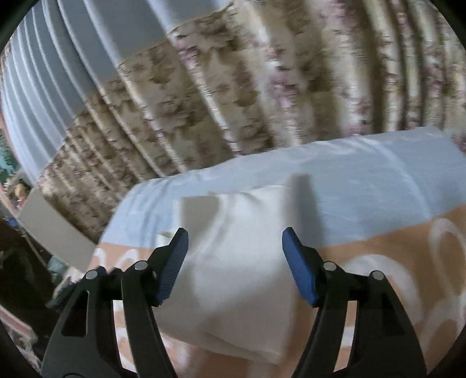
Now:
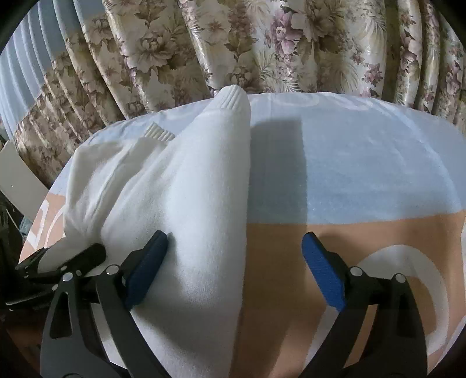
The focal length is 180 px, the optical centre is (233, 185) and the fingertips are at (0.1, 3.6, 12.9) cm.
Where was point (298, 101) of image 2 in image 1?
[301, 155]
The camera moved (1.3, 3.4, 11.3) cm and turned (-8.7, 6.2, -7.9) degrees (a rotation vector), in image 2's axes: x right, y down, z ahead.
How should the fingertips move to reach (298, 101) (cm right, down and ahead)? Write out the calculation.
In image 1: (301, 155)
Lens distortion: too large to triangulate
Depth ≈ 24.7 cm
Right of the camera ≈ 10.2 cm
Down from the camera ≈ -13.3 cm
Offset = (right, down, depth) - fingertips = (10.2, -13.3, 24.7) - (0.1, 3.6, 12.9) = (10.1, -16.9, 11.8) cm
Between the fingers? no
